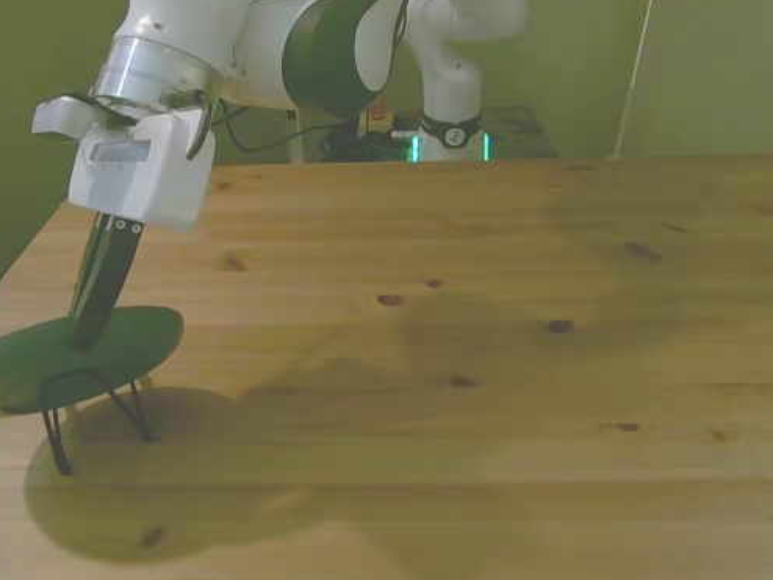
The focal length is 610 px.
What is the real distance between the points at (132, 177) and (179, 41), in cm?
10.4
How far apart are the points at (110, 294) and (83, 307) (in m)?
0.019
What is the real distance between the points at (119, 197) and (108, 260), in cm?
5.2
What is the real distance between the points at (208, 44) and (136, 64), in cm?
5.4
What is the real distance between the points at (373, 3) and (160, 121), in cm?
20.3
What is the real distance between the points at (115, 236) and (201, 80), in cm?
12.8
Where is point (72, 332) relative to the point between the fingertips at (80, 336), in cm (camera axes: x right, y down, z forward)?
0.1, -0.6, -1.4
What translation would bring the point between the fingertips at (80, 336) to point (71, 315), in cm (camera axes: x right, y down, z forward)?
-0.5, -1.7, -0.3
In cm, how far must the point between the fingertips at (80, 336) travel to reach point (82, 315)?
2.4
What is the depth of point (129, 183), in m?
0.405
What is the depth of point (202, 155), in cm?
39.1
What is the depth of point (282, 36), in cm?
47.9
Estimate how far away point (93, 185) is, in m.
0.469
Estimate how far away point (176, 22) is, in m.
0.433
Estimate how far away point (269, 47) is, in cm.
48.4
